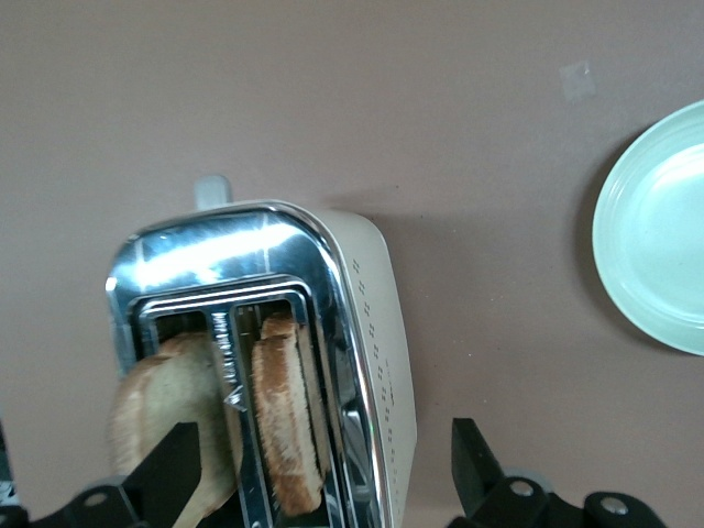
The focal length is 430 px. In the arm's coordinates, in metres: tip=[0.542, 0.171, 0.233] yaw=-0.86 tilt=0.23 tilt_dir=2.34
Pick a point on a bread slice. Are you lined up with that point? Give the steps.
Bread slice: pixel (277, 374)
Where the gripper would land: (367, 366)
Gap right in the picture ≈ -0.037 m
Gap up in the picture ≈ 0.006 m
Picture right, in the arm's axes = (cos(yaw), sin(yaw)) = (cos(-0.86), sin(-0.86)) = (0.652, -0.758)
Picture up, in the arm's axes = (-sin(yaw), cos(yaw)) = (0.758, 0.652)
Move = gap right × picture right + gap up × picture up = -0.037 × (0.652, -0.758) + 0.006 × (0.758, 0.652) = (-0.020, 0.032) m
Target = tip + move = (0.542, 0.171) + (-0.020, 0.032) = (0.522, 0.203) m
Length of the move = √((-0.020)² + 0.032²) = 0.038 m
Lined up (within 0.02 m)? 0.038 ≥ 0.02, so no
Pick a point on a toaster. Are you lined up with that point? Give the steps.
Toaster: pixel (221, 268)
Where the gripper would land: (367, 366)
Gap right in the picture ≈ -0.077 m
Gap up in the picture ≈ 0.056 m
Picture right, in the arm's axes = (cos(yaw), sin(yaw)) = (cos(-0.86), sin(-0.86)) = (0.652, -0.758)
Picture up, in the arm's axes = (-sin(yaw), cos(yaw)) = (0.758, 0.652)
Move = gap right × picture right + gap up × picture up = -0.077 × (0.652, -0.758) + 0.056 × (0.758, 0.652) = (-0.008, 0.095) m
Target = tip + move = (0.542, 0.171) + (-0.008, 0.095) = (0.534, 0.266) m
Length of the move = √((-0.008)² + 0.095²) = 0.095 m
Lined up (within 0.02 m)? 0.095 ≥ 0.02, so no
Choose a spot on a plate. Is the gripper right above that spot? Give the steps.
Plate: pixel (649, 213)
Where the gripper would land: (367, 366)
Gap right in the picture ≈ 0.201 m
Gap up in the picture ≈ 0.083 m
Picture right, in the arm's axes = (cos(yaw), sin(yaw)) = (cos(-0.86), sin(-0.86)) = (0.652, -0.758)
Picture up, in the arm's axes = (-sin(yaw), cos(yaw)) = (0.758, 0.652)
Move = gap right × picture right + gap up × picture up = 0.201 × (0.652, -0.758) + 0.083 × (0.758, 0.652) = (0.194, -0.098) m
Target = tip + move = (0.542, 0.171) + (0.194, -0.098) = (0.736, 0.073) m
Length of the move = √(0.194² + (-0.098)²) = 0.217 m
Lined up (within 0.02 m)? 0.217 ≥ 0.02, so no
